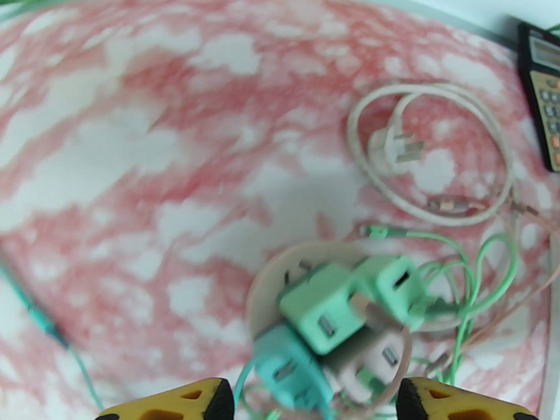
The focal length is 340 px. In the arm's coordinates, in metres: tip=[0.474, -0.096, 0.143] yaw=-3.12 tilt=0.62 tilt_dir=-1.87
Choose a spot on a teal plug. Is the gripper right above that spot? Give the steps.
Teal plug: pixel (286, 369)
Spot straight below the gripper: (252, 316)
Offset right in the image: about 0.010 m
Offset up in the image: about -0.016 m
Image right, in the arm's axes = (cos(yaw), sin(yaw)) = (cos(-3.12), sin(-3.12)) = (-1.000, -0.022)
Image up, in the arm's axes = (-sin(yaw), cos(yaw)) = (0.022, -1.000)
Move = offset right * image right + offset up * image up = 0.010 * (-1.000, -0.022) + (-0.016) * (0.022, -1.000) = (-0.010, 0.016) m
Target = tip + move = (0.474, -0.096) + (-0.010, 0.016) = (0.464, -0.080) m
Length of the move = sqrt((-0.010)^2 + 0.016^2) = 0.019 m
Lined up (within 0.02 m)? 0.019 < 0.02, so yes
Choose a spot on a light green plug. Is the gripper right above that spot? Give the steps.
Light green plug: pixel (323, 310)
Spot straight below the gripper: (252, 316)
Offset right in the image: about 0.026 m
Offset up in the image: about 0.013 m
Image right, in the arm's axes = (cos(yaw), sin(yaw)) = (cos(-3.12), sin(-3.12)) = (-1.000, -0.022)
Image up, in the arm's axes = (-sin(yaw), cos(yaw)) = (0.022, -1.000)
Move = offset right * image right + offset up * image up = 0.026 * (-1.000, -0.022) + 0.013 * (0.022, -1.000) = (-0.026, -0.014) m
Target = tip + move = (0.474, -0.096) + (-0.026, -0.014) = (0.448, -0.110) m
Length of the move = sqrt((-0.026)^2 + (-0.014)^2) = 0.030 m
Lined up (within 0.02 m)? 0.030 >= 0.02, so no
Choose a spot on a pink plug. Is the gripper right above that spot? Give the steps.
Pink plug: pixel (376, 359)
Spot straight below the gripper: (252, 316)
Offset right in the image: about 0.056 m
Offset up in the image: about -0.014 m
Image right, in the arm's axes = (cos(yaw), sin(yaw)) = (cos(-3.12), sin(-3.12)) = (-1.000, -0.022)
Image up, in the arm's axes = (-sin(yaw), cos(yaw)) = (0.022, -1.000)
Move = offset right * image right + offset up * image up = 0.056 * (-1.000, -0.022) + (-0.014) * (0.022, -1.000) = (-0.056, 0.013) m
Target = tip + move = (0.474, -0.096) + (-0.056, 0.013) = (0.418, -0.083) m
Length of the move = sqrt((-0.056)^2 + 0.013^2) = 0.057 m
Lined up (within 0.02 m)? 0.057 >= 0.02, so no
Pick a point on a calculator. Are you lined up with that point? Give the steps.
Calculator: pixel (558, 113)
Spot straight below the gripper: (252, 316)
Offset right in the image: about 0.341 m
Offset up in the image: about 0.203 m
Image right, in the arm's axes = (cos(yaw), sin(yaw)) = (cos(-3.12), sin(-3.12)) = (-1.000, -0.022)
Image up, in the arm's axes = (-sin(yaw), cos(yaw)) = (0.022, -1.000)
Move = offset right * image right + offset up * image up = 0.341 * (-1.000, -0.022) + 0.203 * (0.022, -1.000) = (-0.337, -0.211) m
Target = tip + move = (0.474, -0.096) + (-0.337, -0.211) = (0.137, -0.307) m
Length of the move = sqrt((-0.337)^2 + (-0.211)^2) = 0.398 m
Lined up (within 0.02 m)? 0.398 >= 0.02, so no
